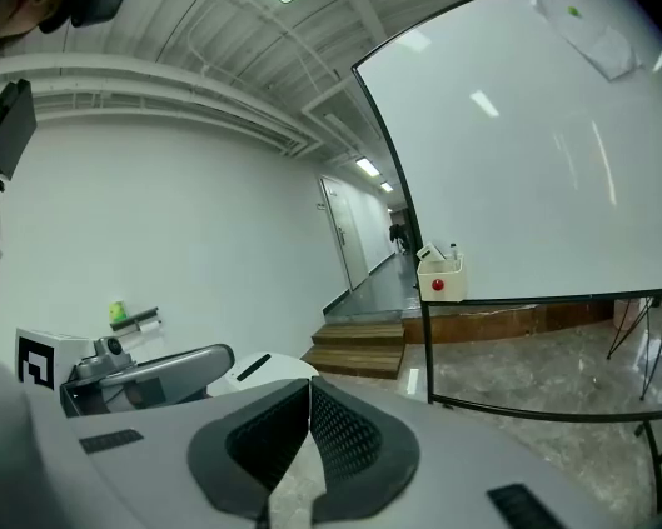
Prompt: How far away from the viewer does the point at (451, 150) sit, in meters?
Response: About 0.462 m from the camera.

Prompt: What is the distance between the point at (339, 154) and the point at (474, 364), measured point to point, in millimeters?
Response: My estimate is 3587 mm.

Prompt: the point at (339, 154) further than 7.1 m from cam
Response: no

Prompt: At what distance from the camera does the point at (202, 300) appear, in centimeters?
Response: Maybe 118.3 cm.

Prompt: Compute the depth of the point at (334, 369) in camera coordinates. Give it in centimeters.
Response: Maybe 160.2 cm.

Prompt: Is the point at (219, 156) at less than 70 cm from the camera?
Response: no

